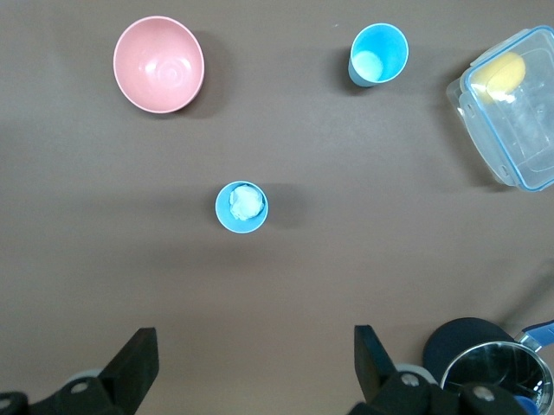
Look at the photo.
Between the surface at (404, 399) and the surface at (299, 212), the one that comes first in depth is the surface at (404, 399).
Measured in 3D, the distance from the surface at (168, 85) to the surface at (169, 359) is forty-eight centimetres.
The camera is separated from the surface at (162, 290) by fifty-nine centimetres.
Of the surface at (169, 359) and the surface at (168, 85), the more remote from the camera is the surface at (169, 359).
